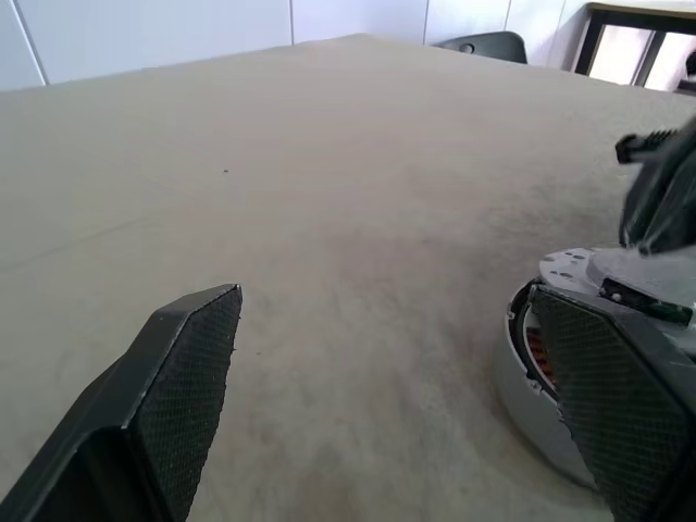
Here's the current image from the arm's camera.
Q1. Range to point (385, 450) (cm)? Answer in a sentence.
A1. From where the picture was taken, point (385, 450) is about 13.0 centimeters away.

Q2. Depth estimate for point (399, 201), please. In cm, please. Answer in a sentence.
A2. The camera is separated from point (399, 201) by 25.8 centimeters.

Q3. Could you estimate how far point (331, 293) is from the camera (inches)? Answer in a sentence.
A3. The camera is separated from point (331, 293) by 7.4 inches.

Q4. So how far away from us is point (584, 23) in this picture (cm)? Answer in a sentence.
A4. The estimated depth of point (584, 23) from the camera is 145.4 centimeters.

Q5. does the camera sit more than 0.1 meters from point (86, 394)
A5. no

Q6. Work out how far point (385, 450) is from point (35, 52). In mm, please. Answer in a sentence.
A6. The 3D distance between point (385, 450) and point (35, 52) comes to 525 millimeters.

